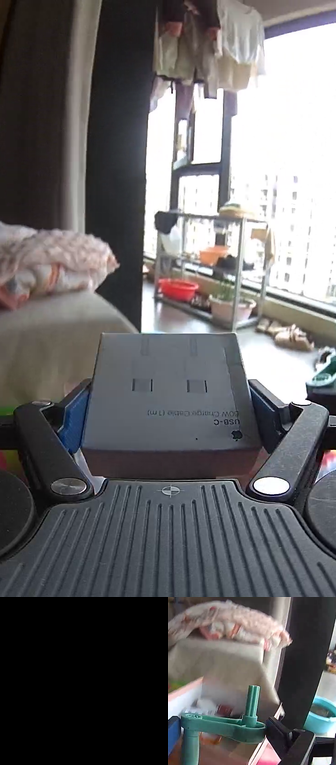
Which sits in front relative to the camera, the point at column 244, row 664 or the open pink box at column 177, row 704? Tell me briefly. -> The open pink box at column 177, row 704, by the look of it.
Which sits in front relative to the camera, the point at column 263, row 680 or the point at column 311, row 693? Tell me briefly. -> The point at column 263, row 680, by the look of it.
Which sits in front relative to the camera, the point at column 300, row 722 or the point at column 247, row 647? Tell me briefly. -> The point at column 247, row 647, by the look of it.
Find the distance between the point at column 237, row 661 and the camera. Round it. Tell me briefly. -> Roughly 20 inches.
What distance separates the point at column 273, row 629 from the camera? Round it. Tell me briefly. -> Depth: 23 inches.
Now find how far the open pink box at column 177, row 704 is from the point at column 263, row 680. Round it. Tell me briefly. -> Looks like 9 inches.
